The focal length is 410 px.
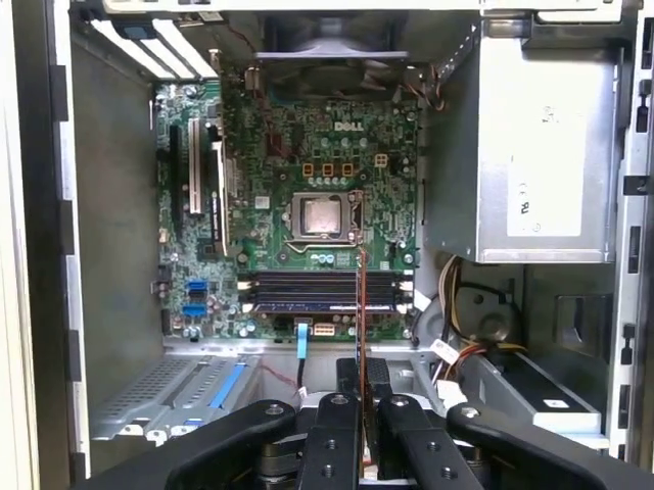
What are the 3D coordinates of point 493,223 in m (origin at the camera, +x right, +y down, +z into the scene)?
(0.097, -0.015, 0.237)

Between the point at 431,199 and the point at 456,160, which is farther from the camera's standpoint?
the point at 431,199

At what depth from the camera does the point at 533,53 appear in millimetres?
227

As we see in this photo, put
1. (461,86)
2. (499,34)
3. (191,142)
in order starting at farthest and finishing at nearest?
(191,142), (461,86), (499,34)

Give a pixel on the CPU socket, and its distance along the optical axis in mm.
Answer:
(322, 216), 377 mm

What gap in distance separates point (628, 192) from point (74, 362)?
13.27 inches

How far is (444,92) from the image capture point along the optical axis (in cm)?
30.6

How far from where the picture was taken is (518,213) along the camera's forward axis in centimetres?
23.6

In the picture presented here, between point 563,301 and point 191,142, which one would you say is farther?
point 191,142

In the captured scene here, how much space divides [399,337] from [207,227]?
8.36 inches

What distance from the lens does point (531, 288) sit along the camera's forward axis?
1.228 ft

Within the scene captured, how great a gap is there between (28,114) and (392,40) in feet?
0.694

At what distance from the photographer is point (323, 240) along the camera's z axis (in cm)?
37.9

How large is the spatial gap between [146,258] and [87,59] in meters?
0.166

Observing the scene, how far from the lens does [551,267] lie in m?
0.334

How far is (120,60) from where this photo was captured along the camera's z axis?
316 mm

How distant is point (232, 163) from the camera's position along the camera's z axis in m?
0.324

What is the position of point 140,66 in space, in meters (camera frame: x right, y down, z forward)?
(-0.159, -0.155, 0.339)
